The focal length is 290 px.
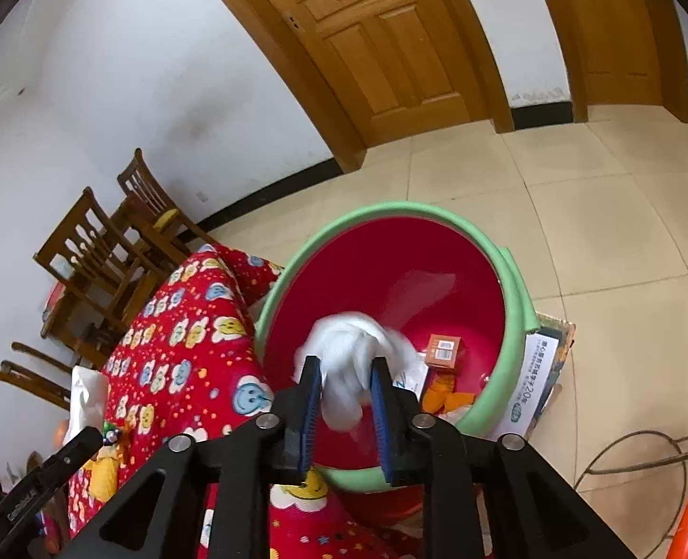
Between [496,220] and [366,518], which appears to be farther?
[496,220]

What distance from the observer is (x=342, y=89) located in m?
1.397

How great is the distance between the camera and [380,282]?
339 millimetres

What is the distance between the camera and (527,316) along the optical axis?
0.543ft

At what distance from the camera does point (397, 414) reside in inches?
3.18

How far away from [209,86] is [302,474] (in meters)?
1.810

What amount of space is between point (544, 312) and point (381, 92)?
137.7 cm

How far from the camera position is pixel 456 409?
337 millimetres

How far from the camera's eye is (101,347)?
1002 mm

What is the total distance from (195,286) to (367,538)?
1.107 feet

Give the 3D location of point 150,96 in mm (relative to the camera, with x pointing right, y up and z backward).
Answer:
(-1237, 1187, -1291)

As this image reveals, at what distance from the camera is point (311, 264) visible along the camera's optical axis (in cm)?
30.9

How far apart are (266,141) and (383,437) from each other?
175.7 centimetres

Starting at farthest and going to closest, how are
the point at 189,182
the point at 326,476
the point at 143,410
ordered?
the point at 189,182
the point at 143,410
the point at 326,476

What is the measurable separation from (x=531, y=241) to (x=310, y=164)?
50.83 inches

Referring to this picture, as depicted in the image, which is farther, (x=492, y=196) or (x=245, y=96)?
(x=245, y=96)

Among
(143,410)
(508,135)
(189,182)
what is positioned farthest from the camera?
(189,182)

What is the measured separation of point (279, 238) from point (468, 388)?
1.347 metres

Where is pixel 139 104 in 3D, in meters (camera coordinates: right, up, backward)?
(-1.366, 1.189, -1.336)

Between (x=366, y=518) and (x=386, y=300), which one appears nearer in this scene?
(x=366, y=518)

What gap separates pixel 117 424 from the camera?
256 millimetres

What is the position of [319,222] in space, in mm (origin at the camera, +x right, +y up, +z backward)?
(-121, 279, -1426)

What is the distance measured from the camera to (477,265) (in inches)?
9.30
